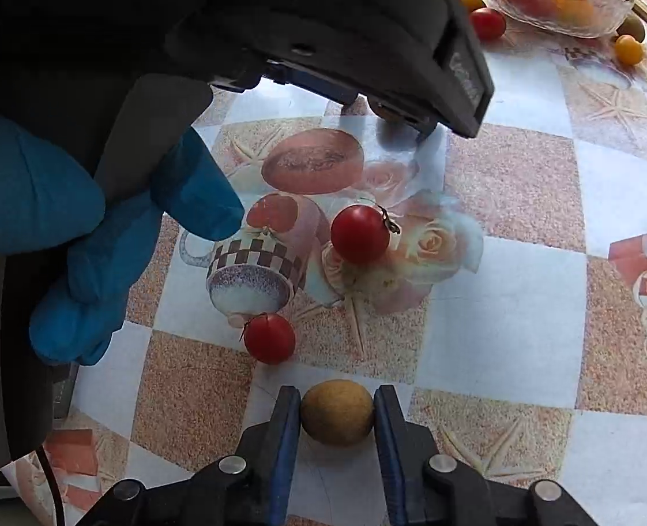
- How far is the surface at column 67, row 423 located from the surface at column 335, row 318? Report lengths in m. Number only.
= 0.189
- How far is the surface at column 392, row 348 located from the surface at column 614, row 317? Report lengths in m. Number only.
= 0.096
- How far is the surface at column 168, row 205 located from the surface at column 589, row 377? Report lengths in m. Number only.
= 0.155
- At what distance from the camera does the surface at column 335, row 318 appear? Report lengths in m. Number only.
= 0.142
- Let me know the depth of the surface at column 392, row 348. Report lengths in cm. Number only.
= 13.1
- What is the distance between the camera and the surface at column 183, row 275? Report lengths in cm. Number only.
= 17.3
